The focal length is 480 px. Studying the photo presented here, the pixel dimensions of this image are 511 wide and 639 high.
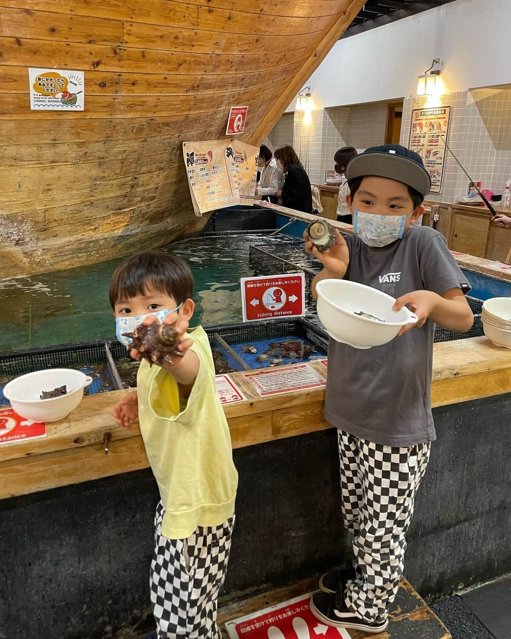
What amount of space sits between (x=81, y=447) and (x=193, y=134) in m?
3.50

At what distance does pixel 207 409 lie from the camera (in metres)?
1.18

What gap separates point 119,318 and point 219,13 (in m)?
2.95

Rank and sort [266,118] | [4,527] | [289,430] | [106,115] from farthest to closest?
[266,118] → [106,115] → [289,430] → [4,527]

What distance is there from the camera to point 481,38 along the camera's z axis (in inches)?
271

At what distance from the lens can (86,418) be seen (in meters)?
1.34

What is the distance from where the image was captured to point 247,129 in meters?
5.03

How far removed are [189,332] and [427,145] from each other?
8.10 metres

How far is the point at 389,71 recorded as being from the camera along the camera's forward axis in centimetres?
869

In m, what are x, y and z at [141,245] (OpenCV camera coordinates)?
(-1.18, -0.76, 4.98)

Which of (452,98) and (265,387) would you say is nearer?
(265,387)

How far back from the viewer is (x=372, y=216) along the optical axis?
1329 millimetres

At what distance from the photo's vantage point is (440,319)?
126 cm

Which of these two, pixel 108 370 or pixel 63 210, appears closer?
pixel 108 370

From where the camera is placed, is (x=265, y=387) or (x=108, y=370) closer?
(x=265, y=387)

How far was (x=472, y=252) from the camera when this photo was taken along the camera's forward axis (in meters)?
6.89

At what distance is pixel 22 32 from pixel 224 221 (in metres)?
4.07

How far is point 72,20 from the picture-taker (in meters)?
2.68

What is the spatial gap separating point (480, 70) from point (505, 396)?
6.77 metres

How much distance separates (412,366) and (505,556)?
4.69 feet

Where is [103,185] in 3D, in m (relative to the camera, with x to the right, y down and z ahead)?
(-1.25, -1.10, 3.94)

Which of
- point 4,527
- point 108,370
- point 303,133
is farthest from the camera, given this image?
point 303,133

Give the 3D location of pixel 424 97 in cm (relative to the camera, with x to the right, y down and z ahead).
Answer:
(281, -369, 800)
